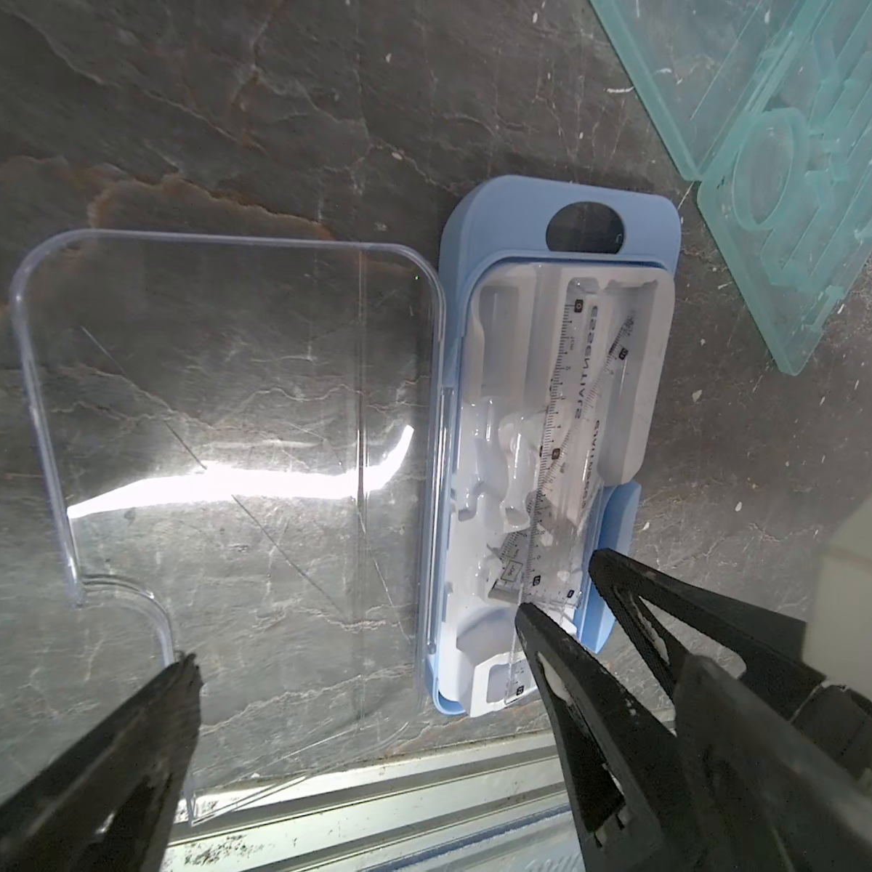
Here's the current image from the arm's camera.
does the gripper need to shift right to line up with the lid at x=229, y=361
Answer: nope
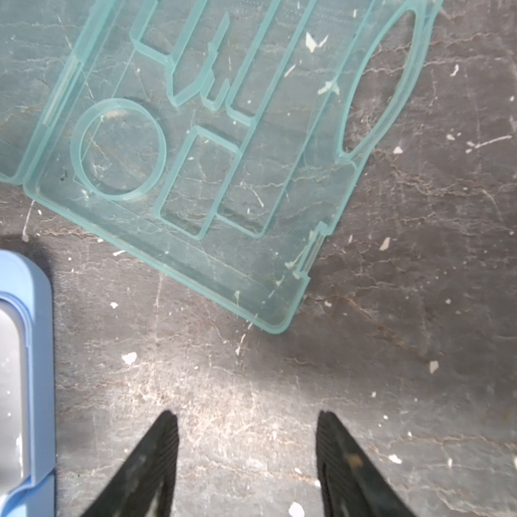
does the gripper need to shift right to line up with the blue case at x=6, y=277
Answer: nope
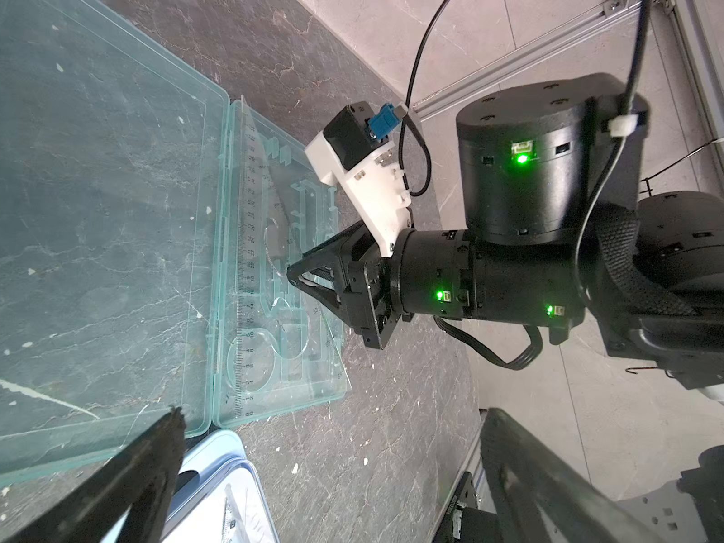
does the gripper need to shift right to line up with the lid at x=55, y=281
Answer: nope
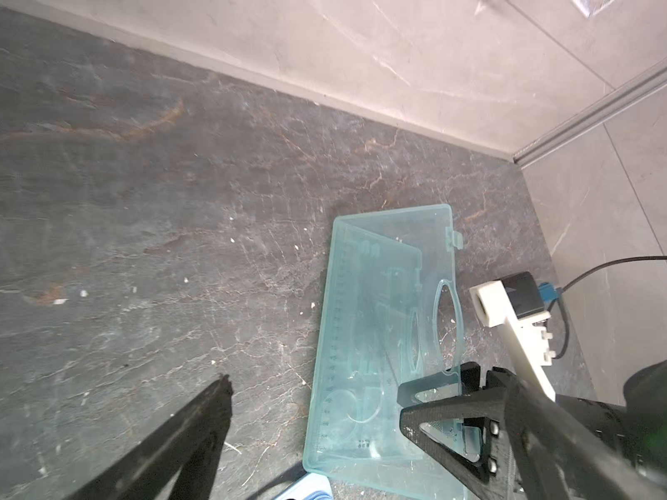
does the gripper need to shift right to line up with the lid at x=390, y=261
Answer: yep
